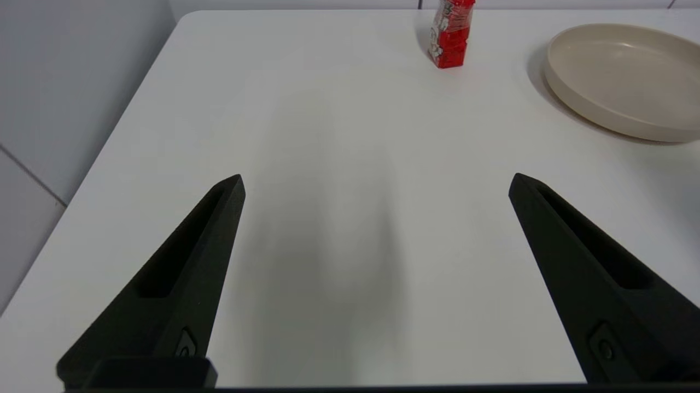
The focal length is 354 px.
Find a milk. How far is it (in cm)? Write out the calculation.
Pixel: (452, 34)
Edge pixels: (430, 29), (467, 36)
Size in pixels = √((467 − 430)² + (36 − 29)²) = 38 px
True size ≈ 4.8 cm
Depth = focal length × true size ÷ size in pixels = 354 × 4.8 ÷ 38 = 44.7 cm
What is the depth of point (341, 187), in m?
0.335
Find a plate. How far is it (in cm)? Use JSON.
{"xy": [624, 77], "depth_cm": 44.6}
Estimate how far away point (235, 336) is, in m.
0.251
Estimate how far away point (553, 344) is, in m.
0.247
